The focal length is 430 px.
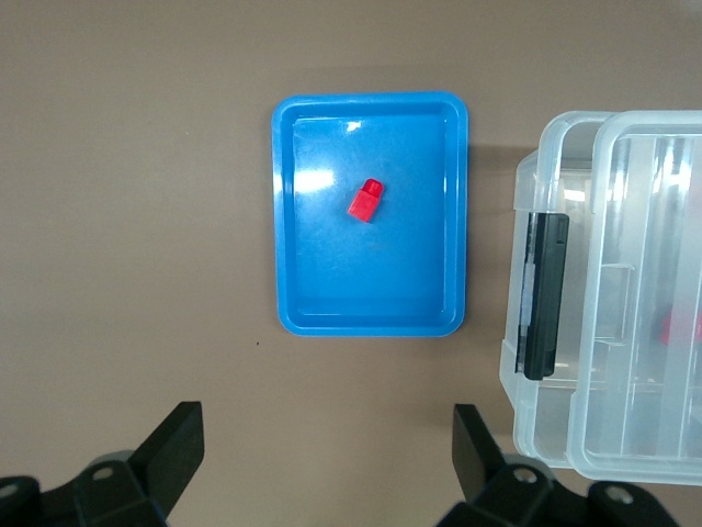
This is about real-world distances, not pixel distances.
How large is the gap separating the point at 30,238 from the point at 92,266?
0.342ft

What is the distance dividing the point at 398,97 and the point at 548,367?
15.09 inches

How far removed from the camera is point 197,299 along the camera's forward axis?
64.4 cm

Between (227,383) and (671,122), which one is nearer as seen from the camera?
(671,122)

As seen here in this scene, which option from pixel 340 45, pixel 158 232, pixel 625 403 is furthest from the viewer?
pixel 158 232

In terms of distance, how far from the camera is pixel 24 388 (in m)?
0.68

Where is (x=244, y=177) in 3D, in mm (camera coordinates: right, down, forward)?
(-160, -132, 616)

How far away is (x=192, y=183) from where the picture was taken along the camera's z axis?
621 millimetres

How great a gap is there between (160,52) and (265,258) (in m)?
0.33

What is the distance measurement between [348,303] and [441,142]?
0.873ft

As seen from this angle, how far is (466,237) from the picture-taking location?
594mm

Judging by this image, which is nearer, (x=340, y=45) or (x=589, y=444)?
(x=589, y=444)

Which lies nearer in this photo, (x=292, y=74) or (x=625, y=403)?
(x=625, y=403)

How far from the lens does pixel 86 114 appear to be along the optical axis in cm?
61.5

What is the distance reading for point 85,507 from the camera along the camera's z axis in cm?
9.4

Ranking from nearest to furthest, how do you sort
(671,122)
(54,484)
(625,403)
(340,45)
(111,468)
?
(111,468) → (671,122) → (625,403) → (340,45) → (54,484)

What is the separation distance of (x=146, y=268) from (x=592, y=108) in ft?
2.24

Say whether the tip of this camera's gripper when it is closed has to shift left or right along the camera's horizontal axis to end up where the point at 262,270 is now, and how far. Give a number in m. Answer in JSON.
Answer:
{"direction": "left", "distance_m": 0.126}

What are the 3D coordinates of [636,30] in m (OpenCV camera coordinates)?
(0.378, -0.318, 0.565)

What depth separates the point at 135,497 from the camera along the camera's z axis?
3.79 inches

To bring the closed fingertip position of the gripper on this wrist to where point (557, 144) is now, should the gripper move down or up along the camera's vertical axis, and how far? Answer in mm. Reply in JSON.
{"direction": "up", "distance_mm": 187}

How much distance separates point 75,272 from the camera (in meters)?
0.65

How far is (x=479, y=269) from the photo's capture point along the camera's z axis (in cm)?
61.7

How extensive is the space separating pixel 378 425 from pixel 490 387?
0.591 feet

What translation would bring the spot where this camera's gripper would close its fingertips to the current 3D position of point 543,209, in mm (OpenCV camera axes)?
(206, -123, 273)

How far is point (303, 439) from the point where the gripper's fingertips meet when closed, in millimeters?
546

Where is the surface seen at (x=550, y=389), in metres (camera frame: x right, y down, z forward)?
(0.219, 0.135, 0.472)
